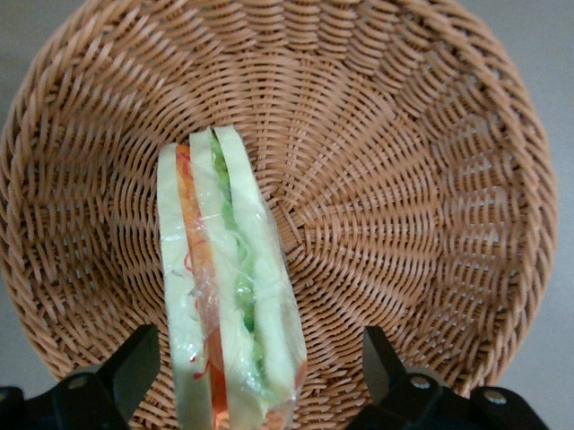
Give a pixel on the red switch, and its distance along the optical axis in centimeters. Not in the image.
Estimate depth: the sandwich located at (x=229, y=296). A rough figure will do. 14 cm.
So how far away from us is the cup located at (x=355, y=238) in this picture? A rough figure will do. Not visible.
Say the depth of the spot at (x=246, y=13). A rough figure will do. 18 cm.
